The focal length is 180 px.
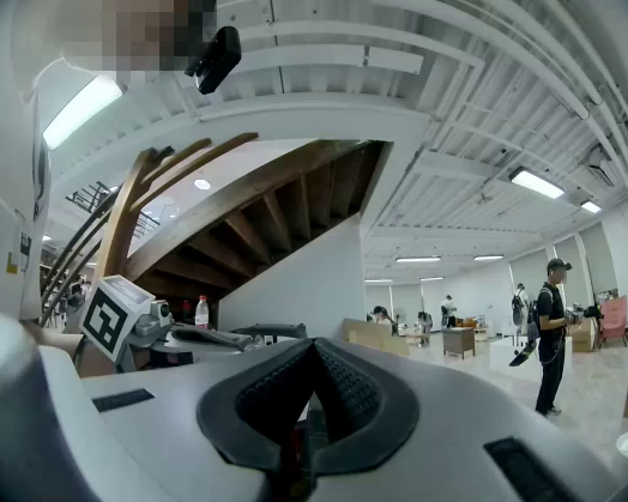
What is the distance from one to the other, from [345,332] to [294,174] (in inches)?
68.48

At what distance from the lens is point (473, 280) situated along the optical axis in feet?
14.157

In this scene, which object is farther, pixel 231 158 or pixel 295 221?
pixel 295 221

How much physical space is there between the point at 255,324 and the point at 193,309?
0.742m

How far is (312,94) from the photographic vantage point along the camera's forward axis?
93.9 cm

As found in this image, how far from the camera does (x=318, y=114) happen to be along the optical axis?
3.026 feet

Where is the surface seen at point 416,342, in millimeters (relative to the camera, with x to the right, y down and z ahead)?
(3550, 3214, 5424)

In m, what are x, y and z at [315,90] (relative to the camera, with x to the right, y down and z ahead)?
(0.003, -1.057, 0.952)

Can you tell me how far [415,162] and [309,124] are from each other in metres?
0.889

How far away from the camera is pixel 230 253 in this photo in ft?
4.966

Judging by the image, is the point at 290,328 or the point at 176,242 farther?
the point at 290,328

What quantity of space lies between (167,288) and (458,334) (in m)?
5.554

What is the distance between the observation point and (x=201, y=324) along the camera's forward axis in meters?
0.800

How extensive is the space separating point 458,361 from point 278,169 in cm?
511.2

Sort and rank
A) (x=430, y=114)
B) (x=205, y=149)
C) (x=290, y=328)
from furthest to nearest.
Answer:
(x=290, y=328) > (x=205, y=149) > (x=430, y=114)

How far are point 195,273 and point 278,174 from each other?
1045mm

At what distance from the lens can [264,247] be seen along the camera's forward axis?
183.6 centimetres

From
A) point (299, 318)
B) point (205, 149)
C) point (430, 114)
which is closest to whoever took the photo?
point (430, 114)

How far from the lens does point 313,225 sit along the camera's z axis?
2.164 metres

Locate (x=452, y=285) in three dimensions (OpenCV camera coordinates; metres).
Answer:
(4.282, 1.106, 4.723)

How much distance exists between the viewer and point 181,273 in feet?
3.829

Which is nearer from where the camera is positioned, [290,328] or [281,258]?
[290,328]

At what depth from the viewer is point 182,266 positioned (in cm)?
118.2
